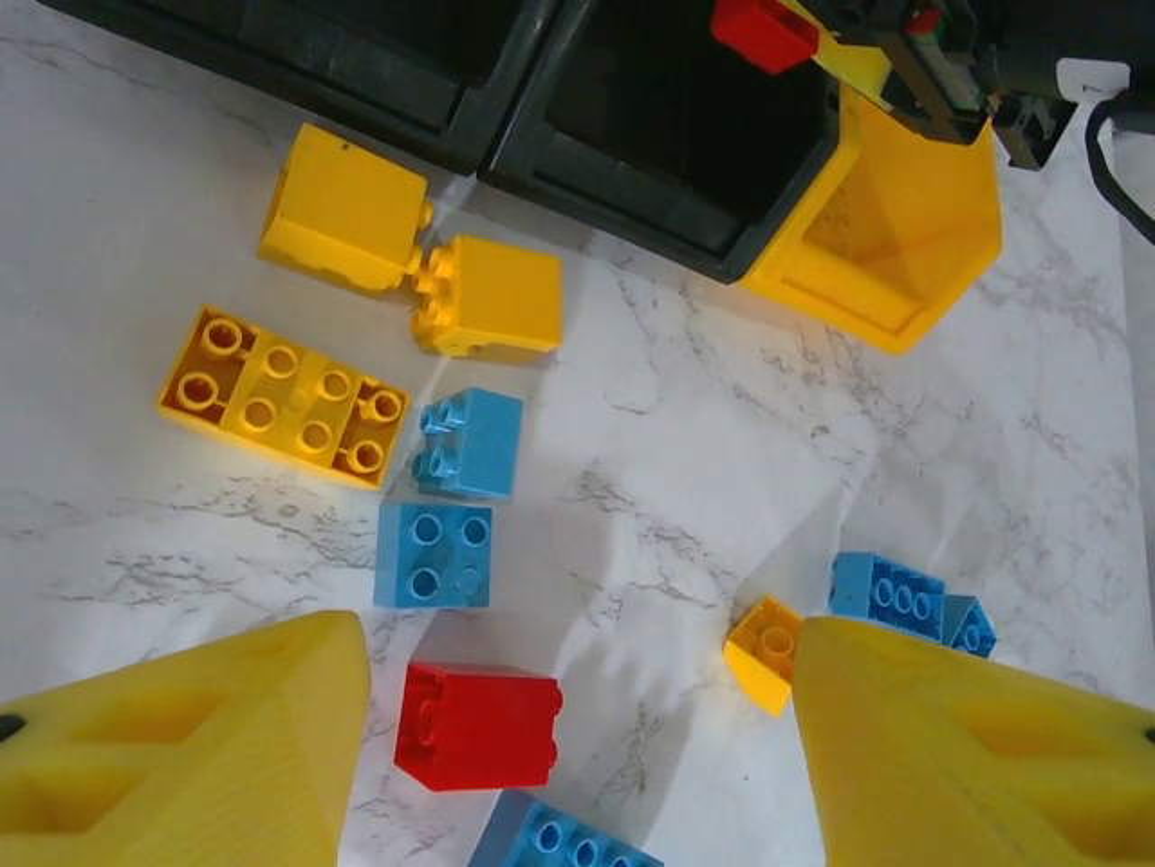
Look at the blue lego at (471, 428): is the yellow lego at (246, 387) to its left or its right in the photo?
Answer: left
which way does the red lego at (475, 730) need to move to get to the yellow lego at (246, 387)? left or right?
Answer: left
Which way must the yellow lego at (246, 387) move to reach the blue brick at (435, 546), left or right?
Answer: right
